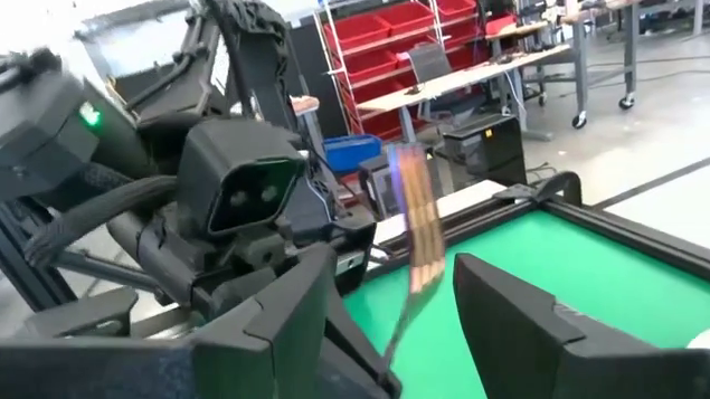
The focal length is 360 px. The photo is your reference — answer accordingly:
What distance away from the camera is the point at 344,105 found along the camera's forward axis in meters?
3.612

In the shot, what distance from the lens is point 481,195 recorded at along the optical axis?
70.3 cm

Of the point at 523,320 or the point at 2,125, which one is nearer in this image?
the point at 523,320

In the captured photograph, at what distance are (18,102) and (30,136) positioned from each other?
26 mm

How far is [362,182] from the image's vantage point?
227.2 cm

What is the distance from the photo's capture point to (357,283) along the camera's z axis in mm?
254

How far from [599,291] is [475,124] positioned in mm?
2155

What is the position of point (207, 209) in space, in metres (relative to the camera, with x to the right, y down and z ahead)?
(-0.066, 0.004, 0.161)

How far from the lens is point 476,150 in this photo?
2.287 meters

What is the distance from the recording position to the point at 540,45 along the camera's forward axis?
3415mm

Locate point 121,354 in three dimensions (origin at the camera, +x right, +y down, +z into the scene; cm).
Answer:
(-2.3, 1.5, 3.5)

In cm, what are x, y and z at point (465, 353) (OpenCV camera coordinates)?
(12.1, 16.9, 39.3)

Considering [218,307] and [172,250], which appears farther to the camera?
[172,250]

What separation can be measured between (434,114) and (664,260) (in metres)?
3.086

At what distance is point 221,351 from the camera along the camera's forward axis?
4.1cm

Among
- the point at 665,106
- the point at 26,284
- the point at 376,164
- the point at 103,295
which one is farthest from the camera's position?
the point at 665,106

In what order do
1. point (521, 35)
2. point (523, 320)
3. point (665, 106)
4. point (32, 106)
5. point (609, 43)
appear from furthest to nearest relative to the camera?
point (609, 43) → point (521, 35) → point (665, 106) → point (32, 106) → point (523, 320)

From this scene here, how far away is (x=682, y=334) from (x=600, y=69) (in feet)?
12.645

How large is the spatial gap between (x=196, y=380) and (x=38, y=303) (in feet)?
1.907

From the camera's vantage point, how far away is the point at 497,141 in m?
2.307

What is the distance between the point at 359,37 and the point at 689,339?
3.464 meters

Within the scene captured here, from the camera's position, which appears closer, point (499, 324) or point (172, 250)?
point (499, 324)

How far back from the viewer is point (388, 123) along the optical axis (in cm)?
346.5
